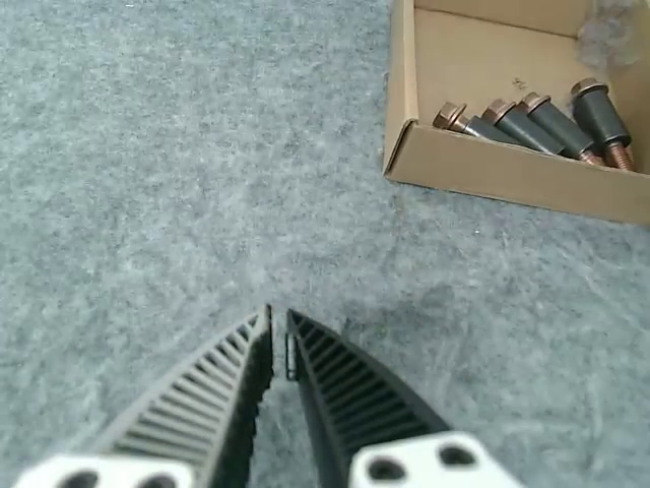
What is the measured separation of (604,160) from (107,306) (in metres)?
0.240

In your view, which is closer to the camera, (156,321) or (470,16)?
(156,321)

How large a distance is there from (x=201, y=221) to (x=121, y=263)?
0.118 feet

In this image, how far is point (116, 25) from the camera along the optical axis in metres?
0.248

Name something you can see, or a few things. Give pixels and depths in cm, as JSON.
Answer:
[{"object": "cardboard box", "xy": [477, 173], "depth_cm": 20.3}]

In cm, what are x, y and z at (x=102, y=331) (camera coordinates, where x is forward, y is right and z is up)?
(16.9, -8.1, -3.1)

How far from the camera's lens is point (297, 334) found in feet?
0.376

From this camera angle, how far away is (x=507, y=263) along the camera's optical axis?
20.1 centimetres

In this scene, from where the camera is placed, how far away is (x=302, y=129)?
0.743 ft

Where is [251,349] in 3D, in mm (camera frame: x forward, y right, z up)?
(103, -16, -23)

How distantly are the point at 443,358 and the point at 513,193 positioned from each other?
86mm

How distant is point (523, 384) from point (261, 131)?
0.524 ft

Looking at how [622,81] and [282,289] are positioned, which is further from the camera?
[622,81]

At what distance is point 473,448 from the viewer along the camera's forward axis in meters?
0.072

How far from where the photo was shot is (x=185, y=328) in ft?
0.567

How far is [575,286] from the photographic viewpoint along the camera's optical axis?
0.199 metres

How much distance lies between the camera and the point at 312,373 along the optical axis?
0.327 feet
